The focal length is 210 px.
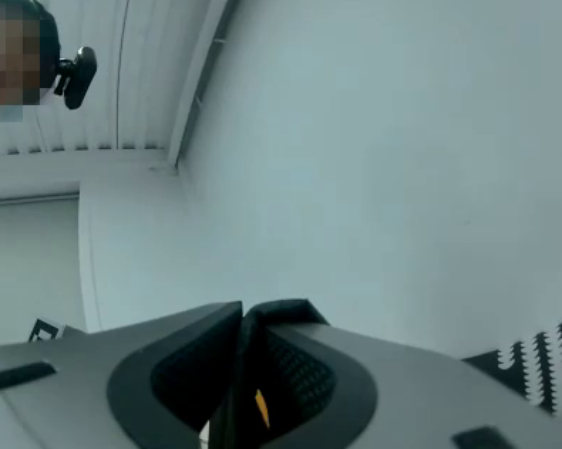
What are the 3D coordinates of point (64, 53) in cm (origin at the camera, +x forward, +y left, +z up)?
(74.0, 146.0, 117.1)

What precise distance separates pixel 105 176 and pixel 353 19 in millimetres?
2225

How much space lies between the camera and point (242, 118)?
1.19 metres

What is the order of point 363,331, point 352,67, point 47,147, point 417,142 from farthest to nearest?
point 47,147 > point 363,331 > point 352,67 > point 417,142

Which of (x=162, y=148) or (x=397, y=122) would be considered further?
(x=162, y=148)

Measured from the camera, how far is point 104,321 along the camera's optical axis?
114.8 cm

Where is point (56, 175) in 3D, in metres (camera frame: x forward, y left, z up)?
(1.271, 2.001, 0.393)

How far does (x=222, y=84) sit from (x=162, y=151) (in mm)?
1159

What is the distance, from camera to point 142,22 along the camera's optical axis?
0.90 meters

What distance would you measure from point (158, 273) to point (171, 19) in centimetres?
195.1

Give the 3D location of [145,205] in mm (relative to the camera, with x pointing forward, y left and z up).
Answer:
(1720, 1230, 157)

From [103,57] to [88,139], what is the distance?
2.786ft

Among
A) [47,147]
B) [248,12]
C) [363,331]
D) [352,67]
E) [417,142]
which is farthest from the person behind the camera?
[47,147]

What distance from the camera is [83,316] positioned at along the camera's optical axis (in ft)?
3.98

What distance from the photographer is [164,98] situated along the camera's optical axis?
1.54 m

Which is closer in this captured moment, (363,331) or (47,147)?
(363,331)

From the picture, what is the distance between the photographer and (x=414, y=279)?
62.8 centimetres

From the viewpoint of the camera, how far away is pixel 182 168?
79.51 inches

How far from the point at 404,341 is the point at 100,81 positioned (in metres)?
2.38

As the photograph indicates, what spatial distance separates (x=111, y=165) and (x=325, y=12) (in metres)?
2.15

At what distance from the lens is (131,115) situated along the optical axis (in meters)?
1.50

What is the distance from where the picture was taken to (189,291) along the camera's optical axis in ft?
5.24

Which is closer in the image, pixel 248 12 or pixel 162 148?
pixel 248 12
